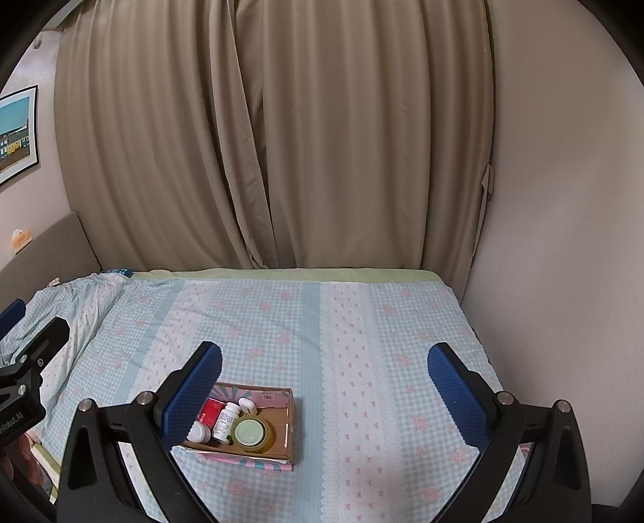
> Of point (x=362, y=426) and point (x=173, y=248), is the latter farther from the camera?
Yes
> Of point (x=147, y=253) and point (x=447, y=164), is the latter farther from the camera?
No
> Estimate, in the real 3D scene, the distance from point (x=173, y=248) to point (x=362, y=426).
1099 mm
